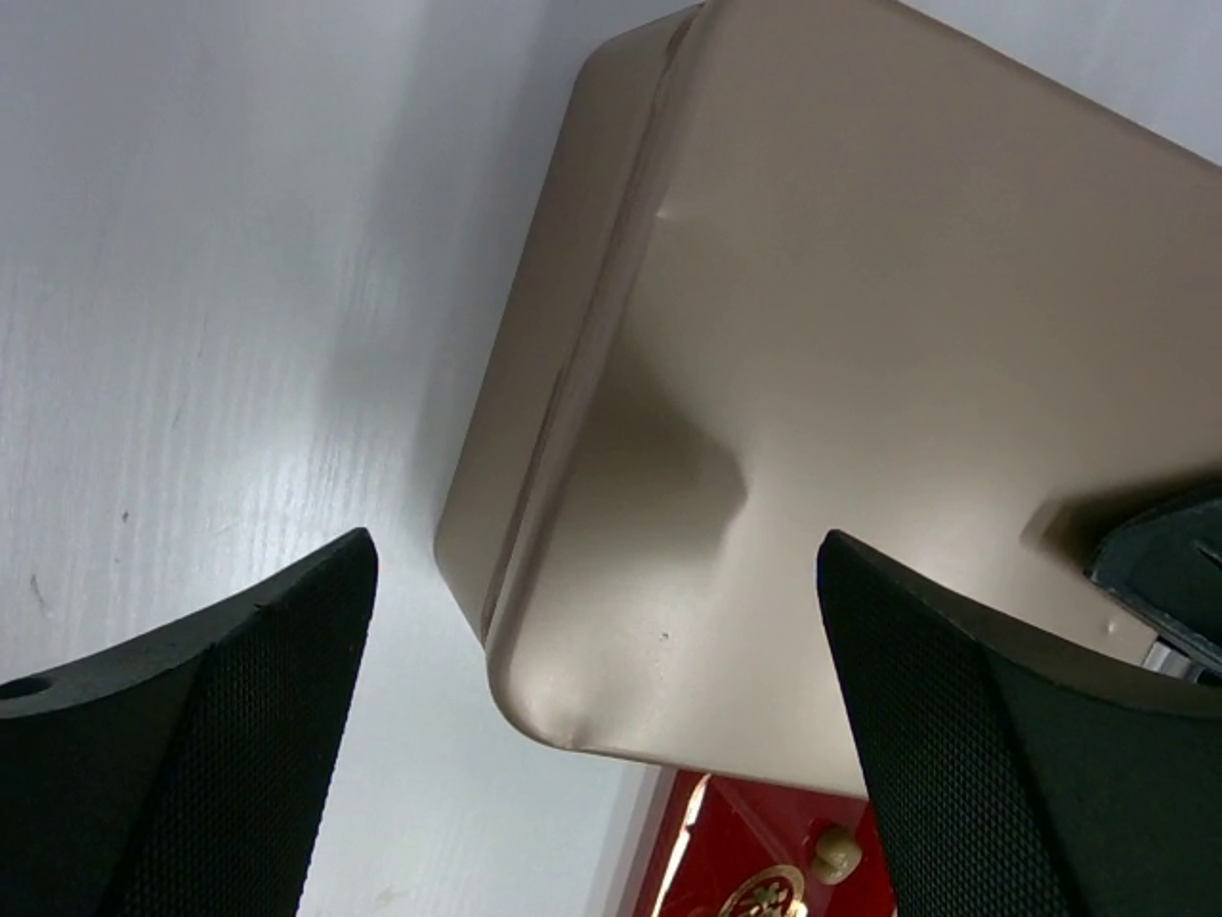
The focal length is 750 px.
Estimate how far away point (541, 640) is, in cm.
16.8
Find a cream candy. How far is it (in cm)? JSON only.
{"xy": [833, 854], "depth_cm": 37.7}
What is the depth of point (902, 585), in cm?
11.4
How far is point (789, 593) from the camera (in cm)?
18.1
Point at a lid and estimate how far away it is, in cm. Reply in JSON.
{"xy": [862, 384], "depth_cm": 16.9}
